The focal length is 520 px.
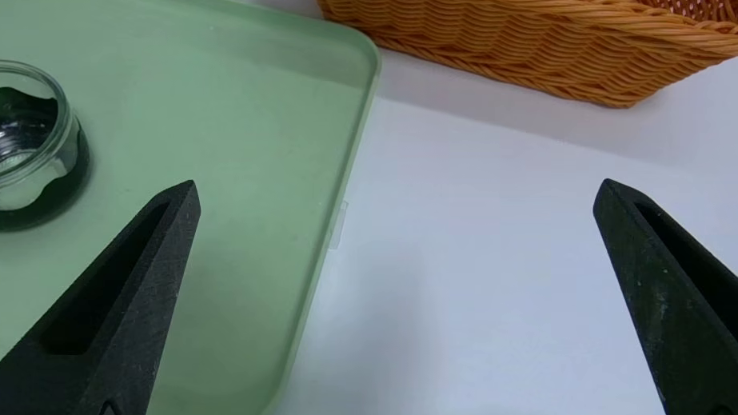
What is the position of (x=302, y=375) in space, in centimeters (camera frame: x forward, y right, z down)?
(23.5, -3.1, 7.7)

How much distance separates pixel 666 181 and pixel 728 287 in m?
0.273

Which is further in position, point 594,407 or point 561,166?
point 561,166

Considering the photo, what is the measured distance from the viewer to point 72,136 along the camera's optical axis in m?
0.243

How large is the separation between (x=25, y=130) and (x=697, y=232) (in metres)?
0.385

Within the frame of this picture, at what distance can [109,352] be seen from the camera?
0.236 feet

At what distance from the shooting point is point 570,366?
0.254 metres

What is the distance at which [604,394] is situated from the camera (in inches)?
9.77

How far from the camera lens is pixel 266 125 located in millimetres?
311

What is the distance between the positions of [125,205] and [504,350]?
8.21 inches

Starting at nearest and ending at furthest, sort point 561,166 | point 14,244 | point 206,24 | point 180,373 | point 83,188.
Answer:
point 180,373 < point 14,244 < point 83,188 < point 561,166 < point 206,24

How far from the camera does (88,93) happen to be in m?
0.307

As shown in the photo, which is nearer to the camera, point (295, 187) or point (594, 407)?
point (594, 407)

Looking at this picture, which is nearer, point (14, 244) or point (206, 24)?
point (14, 244)

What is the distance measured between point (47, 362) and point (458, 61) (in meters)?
0.327

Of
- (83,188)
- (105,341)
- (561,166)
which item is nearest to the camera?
(105,341)

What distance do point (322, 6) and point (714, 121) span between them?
279mm

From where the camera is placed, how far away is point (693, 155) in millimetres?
343

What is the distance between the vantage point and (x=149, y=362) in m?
0.089

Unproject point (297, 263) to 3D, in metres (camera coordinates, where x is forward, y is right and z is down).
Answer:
(0.264, -0.037, 0.029)

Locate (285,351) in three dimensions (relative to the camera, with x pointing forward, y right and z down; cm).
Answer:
(23.9, -3.9, 6.7)

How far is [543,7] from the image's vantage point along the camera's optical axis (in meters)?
0.272

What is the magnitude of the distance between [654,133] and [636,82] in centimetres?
4.5
